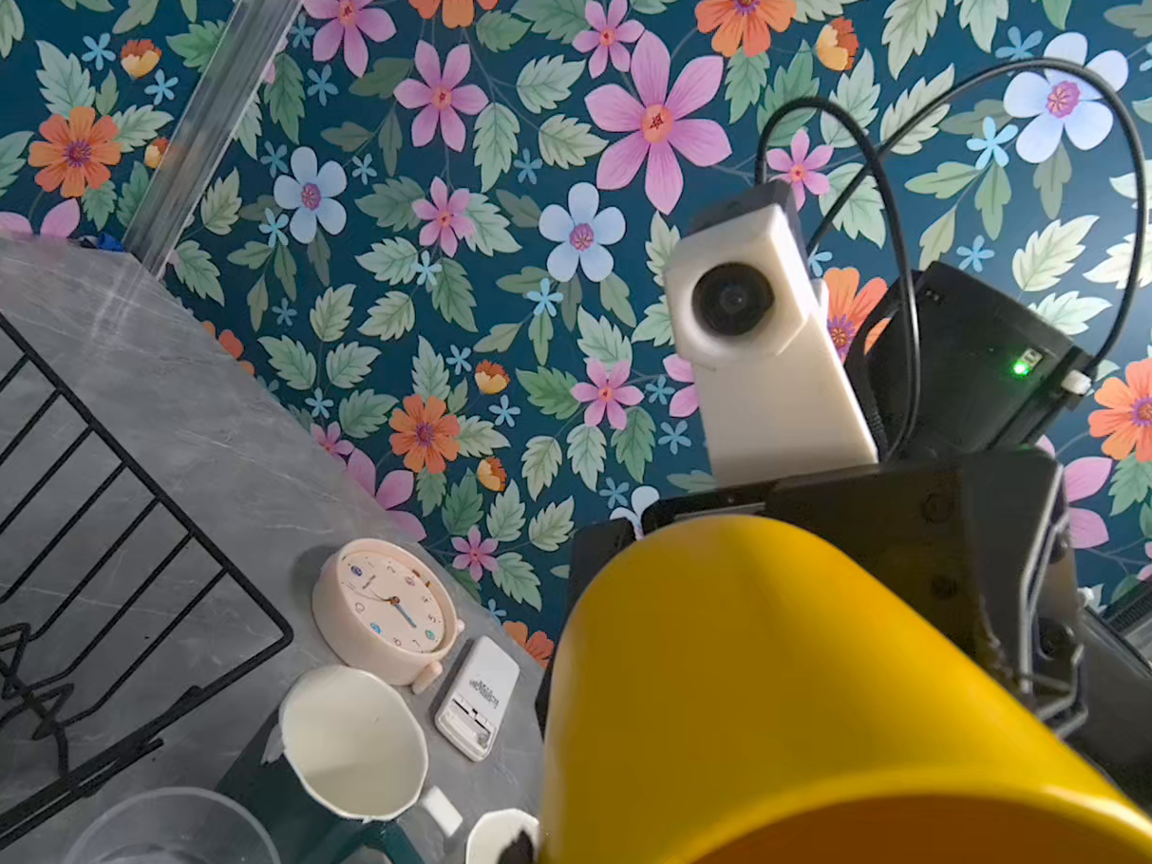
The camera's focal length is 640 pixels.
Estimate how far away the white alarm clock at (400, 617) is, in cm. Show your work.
Real span ≈ 12.6 cm
Edges: (318, 579), (452, 642)
Span in pixels = √((452 - 318)² + (642 - 579)²) = 148 px
Distance from the camera = focal length · real span / span in pixels = 640 · 12.6 / 148 = 54.5 cm
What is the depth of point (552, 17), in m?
0.606
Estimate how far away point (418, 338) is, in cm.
71.5
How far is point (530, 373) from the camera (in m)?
0.702
